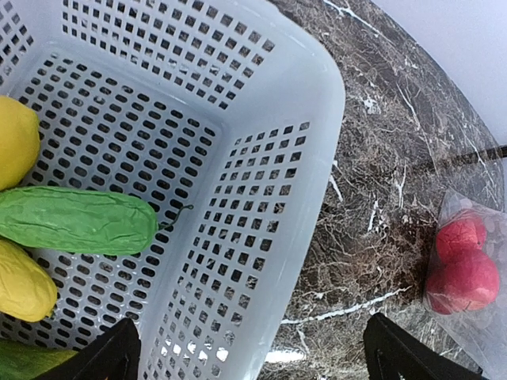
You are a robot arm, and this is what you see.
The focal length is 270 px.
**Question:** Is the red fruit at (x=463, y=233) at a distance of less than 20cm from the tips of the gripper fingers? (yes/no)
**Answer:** No

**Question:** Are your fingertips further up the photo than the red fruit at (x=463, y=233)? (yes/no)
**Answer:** No

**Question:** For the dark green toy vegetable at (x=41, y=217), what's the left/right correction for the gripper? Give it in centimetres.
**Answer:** 12.6 to the left

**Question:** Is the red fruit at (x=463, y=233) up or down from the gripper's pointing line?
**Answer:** down

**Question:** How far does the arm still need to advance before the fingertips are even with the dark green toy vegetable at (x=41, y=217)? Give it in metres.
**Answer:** 0.049

